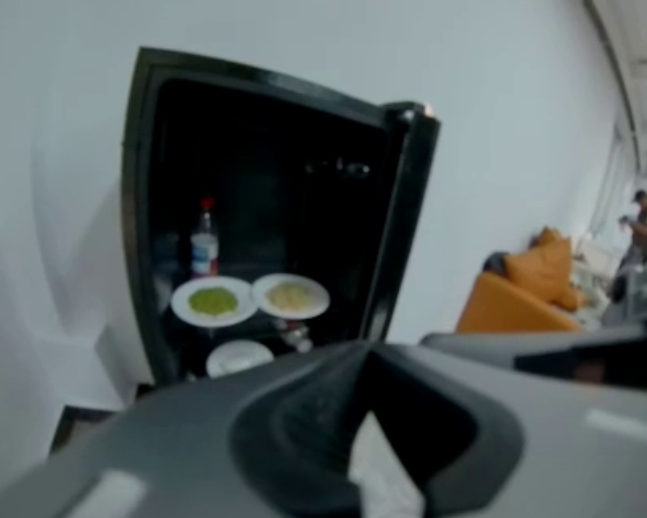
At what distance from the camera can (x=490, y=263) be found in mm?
1130

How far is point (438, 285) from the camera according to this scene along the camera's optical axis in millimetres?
1061

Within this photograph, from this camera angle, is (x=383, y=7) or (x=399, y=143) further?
(x=383, y=7)

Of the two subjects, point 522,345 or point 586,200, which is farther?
point 586,200

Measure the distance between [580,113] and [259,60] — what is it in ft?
7.40

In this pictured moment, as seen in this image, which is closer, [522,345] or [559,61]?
[522,345]

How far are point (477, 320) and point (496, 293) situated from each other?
20.2 centimetres

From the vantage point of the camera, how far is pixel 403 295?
1.00m

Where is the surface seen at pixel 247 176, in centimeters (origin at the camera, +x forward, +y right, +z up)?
(57.7, -19.4, 20.0)

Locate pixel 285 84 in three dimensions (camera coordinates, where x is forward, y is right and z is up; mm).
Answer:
(256, -55, 213)

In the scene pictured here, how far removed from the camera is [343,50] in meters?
0.53

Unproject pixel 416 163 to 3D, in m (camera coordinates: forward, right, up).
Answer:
(0.316, 0.133, 0.139)

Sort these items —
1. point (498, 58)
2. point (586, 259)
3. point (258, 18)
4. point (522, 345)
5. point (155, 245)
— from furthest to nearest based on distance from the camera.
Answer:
point (586, 259), point (498, 58), point (258, 18), point (155, 245), point (522, 345)

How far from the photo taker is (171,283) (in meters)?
0.42

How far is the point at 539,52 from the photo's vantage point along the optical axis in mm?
691

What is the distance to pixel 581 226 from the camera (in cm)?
169.8

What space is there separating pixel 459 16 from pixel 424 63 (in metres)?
0.30

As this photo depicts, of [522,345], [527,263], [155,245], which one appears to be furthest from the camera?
[527,263]

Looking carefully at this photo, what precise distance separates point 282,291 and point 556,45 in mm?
1981

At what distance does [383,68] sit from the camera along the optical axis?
581 mm

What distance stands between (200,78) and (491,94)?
110.3 cm

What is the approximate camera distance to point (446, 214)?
0.90 meters

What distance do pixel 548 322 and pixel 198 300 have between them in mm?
1290
